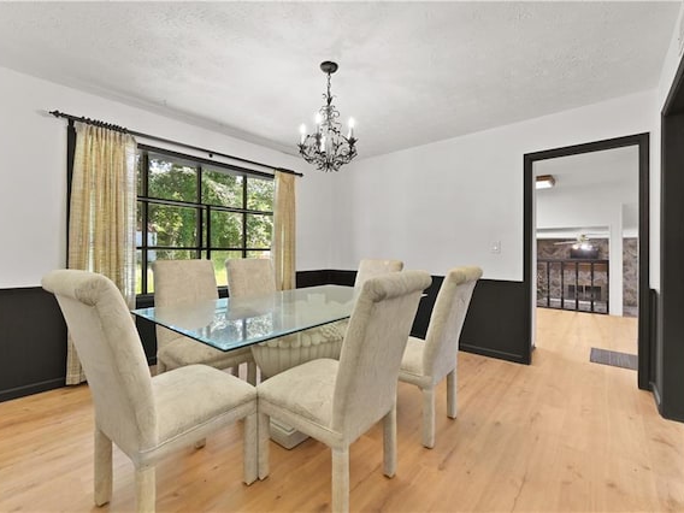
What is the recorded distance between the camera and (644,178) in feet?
8.99

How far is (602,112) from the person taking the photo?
9.79 feet

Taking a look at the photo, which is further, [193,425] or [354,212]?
[354,212]

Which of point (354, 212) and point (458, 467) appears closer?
point (458, 467)

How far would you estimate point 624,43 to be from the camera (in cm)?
214

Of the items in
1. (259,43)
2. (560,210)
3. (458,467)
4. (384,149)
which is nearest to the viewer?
(458,467)

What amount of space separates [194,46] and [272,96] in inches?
30.9

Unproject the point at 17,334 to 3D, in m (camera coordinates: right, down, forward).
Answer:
(-2.42, 0.58, 2.38)

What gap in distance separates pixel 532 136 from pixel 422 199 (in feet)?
4.21

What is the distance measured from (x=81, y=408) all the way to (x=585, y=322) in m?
6.35

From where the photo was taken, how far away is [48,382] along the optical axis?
2.49m

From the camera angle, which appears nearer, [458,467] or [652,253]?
[458,467]

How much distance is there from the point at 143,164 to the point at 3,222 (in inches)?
45.8

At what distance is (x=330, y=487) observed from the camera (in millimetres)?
1544

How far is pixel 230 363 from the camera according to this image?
6.99ft

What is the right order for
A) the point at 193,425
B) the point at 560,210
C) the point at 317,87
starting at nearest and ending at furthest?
the point at 193,425, the point at 317,87, the point at 560,210

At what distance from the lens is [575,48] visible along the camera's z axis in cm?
218

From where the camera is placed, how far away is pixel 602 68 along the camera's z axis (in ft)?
7.95

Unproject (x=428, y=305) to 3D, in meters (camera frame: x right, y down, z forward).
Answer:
(1.05, 0.60, 4.09)

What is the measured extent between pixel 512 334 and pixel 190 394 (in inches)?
123

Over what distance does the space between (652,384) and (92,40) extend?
4.62 m

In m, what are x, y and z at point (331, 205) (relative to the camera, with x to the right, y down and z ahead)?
(-0.16, -0.76, 4.92)

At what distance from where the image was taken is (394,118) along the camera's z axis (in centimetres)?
326
